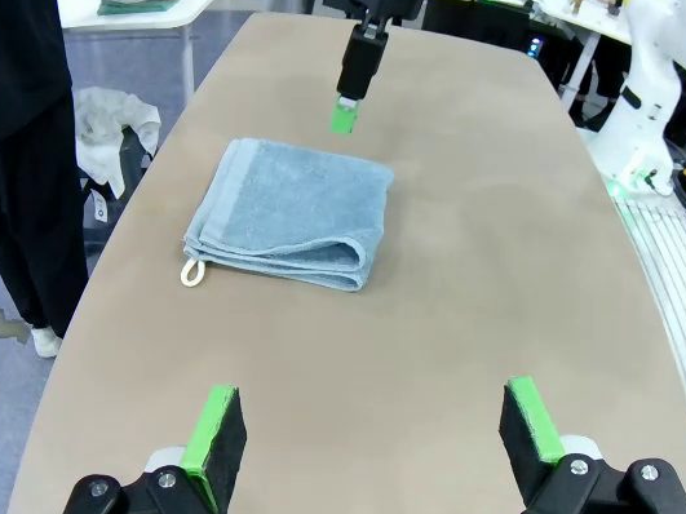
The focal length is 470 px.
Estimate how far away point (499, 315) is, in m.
0.433
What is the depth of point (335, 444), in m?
0.330
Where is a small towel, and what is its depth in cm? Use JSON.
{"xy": [291, 212], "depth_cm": 47.9}
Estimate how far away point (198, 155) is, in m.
0.521
